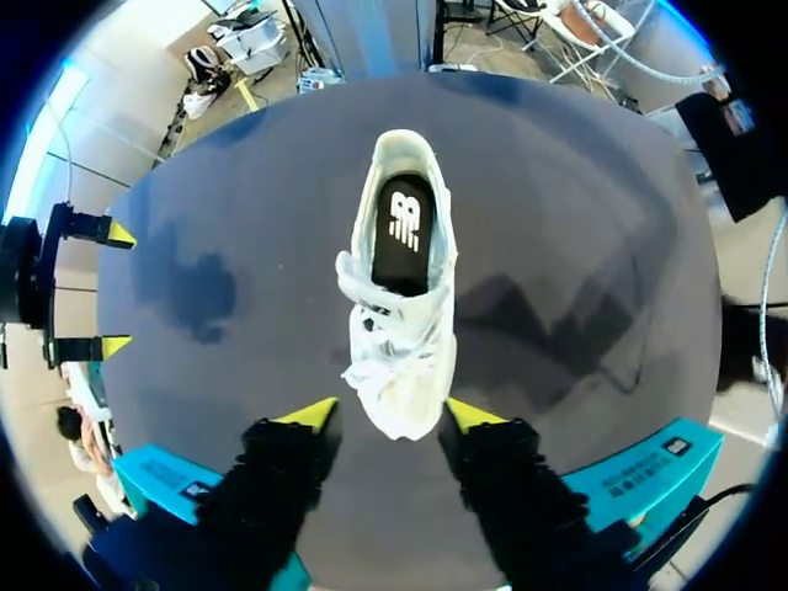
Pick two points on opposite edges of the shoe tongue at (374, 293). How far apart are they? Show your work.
Real span ≈ 7.7 cm
Edges: (339, 280), (432, 316)
Span in pixels = sqrt((432 - 339)^2 + (316 - 280)^2) = 100 px
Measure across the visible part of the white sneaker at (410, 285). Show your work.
Real span ≈ 8.8 cm
Edges: (339, 285), (453, 285)
Span in pixels = 453 - 339 = 114 px
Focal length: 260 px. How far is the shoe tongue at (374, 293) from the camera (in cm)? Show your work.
Distance = focal length * real span / span in pixels = 260 * 7.7 / 100 = 20.0 cm
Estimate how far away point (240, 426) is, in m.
0.305
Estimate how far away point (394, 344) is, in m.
0.207
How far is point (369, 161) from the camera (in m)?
0.301
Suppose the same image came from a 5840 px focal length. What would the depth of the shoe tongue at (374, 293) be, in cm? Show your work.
Distance = focal length * real span / span in pixels = 5840 * 7.7 / 100 = 449.7 cm
